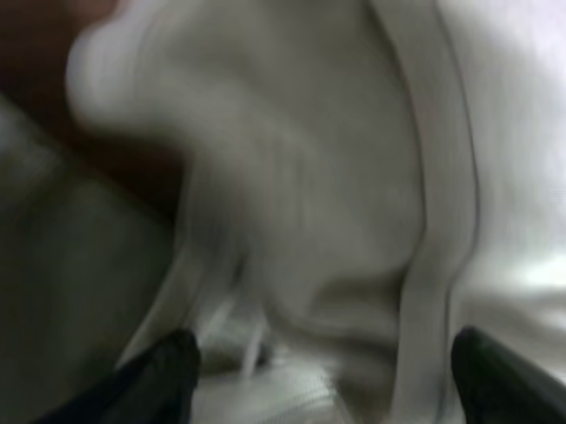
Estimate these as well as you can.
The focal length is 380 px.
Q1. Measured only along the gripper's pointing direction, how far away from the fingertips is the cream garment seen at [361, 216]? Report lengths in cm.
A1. About 2.6 centimeters.

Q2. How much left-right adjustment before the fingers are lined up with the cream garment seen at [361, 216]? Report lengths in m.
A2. Right 0.011 meters.

